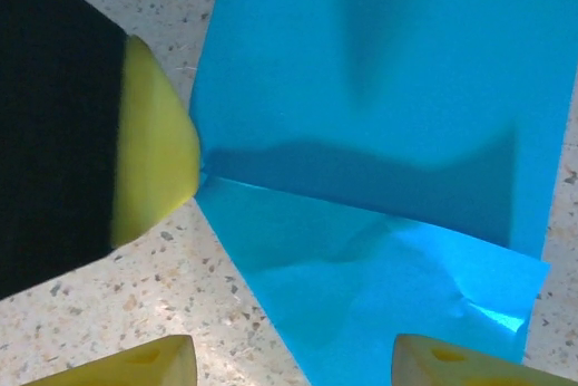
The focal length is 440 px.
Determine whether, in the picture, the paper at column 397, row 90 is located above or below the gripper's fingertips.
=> Above.
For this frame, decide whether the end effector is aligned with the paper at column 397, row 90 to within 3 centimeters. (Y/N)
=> N.
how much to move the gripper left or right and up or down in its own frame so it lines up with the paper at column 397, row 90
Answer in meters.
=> Right: 0.032 meters, then up: 0.042 meters.
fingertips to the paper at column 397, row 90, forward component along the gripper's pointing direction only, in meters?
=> Approx. 0.064 meters.
